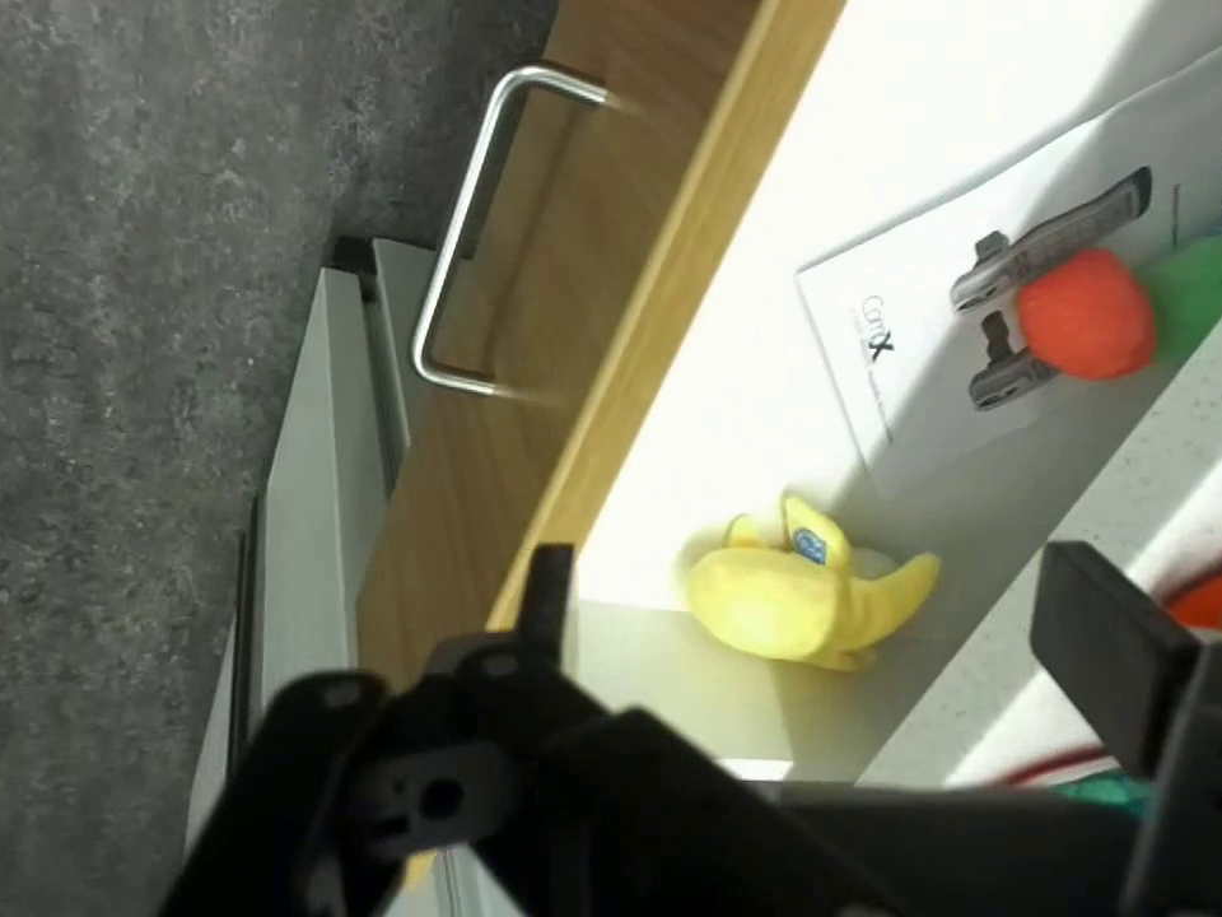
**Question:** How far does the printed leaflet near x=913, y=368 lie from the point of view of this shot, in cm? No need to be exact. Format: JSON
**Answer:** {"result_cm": 43}

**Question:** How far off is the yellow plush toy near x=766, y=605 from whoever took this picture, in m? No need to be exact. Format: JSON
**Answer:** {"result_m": 0.43}

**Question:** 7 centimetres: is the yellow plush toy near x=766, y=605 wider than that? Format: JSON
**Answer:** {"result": true}

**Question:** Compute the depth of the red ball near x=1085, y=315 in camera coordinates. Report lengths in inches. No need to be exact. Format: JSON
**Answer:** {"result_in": 16}

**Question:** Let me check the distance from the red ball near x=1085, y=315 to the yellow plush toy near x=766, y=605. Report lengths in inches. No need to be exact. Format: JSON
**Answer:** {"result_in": 7}

